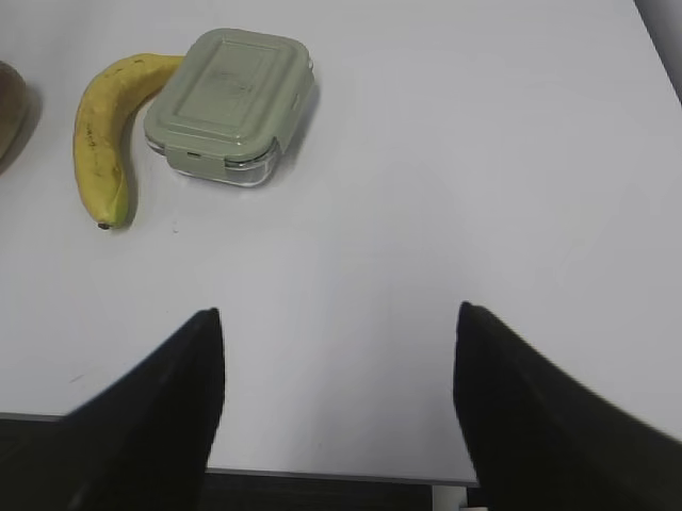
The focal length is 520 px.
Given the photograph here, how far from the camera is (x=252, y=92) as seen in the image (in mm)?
411

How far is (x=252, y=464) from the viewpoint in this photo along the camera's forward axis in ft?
1.036

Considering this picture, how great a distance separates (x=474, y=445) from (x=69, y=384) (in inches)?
12.43

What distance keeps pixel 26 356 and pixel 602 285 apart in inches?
15.87

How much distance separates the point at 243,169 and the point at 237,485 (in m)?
0.213

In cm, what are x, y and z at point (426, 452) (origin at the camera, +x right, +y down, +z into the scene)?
(5.1, 13.2, 31.9)

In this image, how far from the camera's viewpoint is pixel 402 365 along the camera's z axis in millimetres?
349

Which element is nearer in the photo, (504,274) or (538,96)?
(504,274)

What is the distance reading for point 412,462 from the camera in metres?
0.316

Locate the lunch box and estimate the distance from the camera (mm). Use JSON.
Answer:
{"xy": [229, 101], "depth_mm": 405}

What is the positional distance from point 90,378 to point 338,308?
170mm

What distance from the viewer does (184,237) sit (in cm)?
40.6

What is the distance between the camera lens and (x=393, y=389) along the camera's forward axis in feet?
1.117

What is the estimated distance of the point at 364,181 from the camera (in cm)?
43.5

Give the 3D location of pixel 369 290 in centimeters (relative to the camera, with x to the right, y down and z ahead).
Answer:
(1.9, 4.0, 38.0)

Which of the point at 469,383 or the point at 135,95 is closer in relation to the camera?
the point at 469,383

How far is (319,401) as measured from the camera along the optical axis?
336 mm

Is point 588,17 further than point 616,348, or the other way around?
point 588,17
